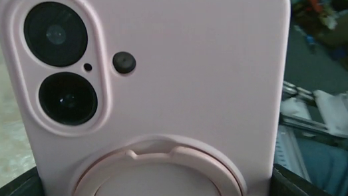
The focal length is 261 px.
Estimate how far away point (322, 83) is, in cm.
322.9
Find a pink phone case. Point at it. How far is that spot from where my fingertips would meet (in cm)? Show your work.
Where the fingertips would meet: pixel (157, 180), depth: about 9.5 cm
Pink phone case: pixel (192, 74), depth: about 6.6 cm
Forward = object depth - fingertip depth = 6.6 - 9.5 = -2.9 cm
Right of the fingertips: about 0.9 cm
Down from the fingertips: about -3.7 cm
Straight-line distance = sqrt(forward^2 + right^2 + down^2) = sqrt((-2.9)^2 + 0.9^2 + (-3.7)^2) = 4.8 cm
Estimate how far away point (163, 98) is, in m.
0.067
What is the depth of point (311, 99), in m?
0.866
